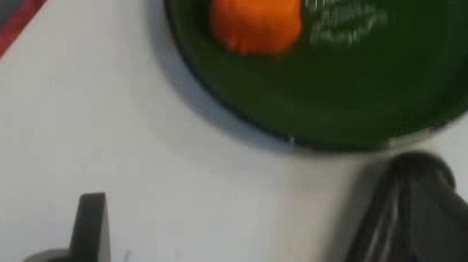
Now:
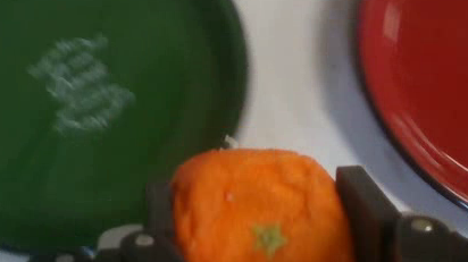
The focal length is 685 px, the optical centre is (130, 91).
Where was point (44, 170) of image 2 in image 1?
[294, 73]
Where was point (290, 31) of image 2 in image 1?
out of view
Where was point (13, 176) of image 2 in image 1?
[263, 73]
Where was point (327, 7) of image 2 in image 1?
out of view
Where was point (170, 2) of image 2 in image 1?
out of view
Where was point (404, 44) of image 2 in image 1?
out of view
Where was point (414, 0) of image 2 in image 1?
out of view
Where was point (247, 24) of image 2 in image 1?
out of view
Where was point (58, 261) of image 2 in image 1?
on the gripper
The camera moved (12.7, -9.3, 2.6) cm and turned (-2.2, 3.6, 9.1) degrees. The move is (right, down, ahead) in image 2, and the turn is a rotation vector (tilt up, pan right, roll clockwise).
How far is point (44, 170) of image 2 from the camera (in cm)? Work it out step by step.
Match in image 1: (294, 73)
Lens distortion: small
Corrected for the turn = (294, 73) rotated by (2.2, -3.6, -9.1) degrees = (243, 25)
Parallax in x = 243 - 44 = 199 px
Pixels from centre = 243 - 130 = 113 px
Depth = (focal length * move right - pixels from centre * move ahead) / parallax = (685 * 12.7 - 113 * 2.6) / 199 = (8699.5 - 293.8) / 199 = 8405.7 / 199 = 42.2 cm
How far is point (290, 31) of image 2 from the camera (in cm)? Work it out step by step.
Match in image 1: out of view, so can't triangulate
Depth ~ 44.9 cm
